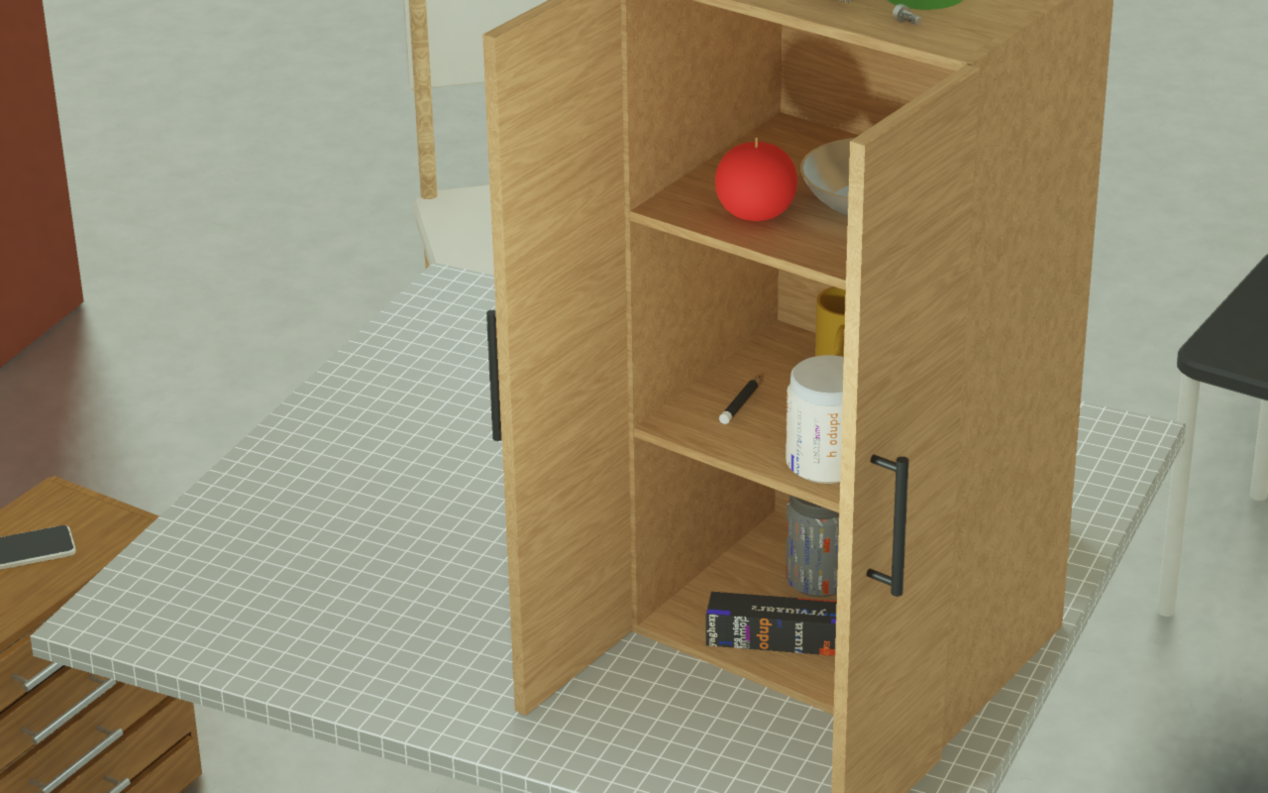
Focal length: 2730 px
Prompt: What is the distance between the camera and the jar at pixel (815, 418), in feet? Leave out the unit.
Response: 8.6

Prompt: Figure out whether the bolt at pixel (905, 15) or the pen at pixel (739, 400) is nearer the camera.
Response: bolt

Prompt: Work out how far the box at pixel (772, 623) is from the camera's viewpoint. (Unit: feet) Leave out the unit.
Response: 9.2

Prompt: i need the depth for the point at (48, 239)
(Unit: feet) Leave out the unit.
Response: 16.4

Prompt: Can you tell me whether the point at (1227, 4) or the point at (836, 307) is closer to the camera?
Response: point at (836, 307)

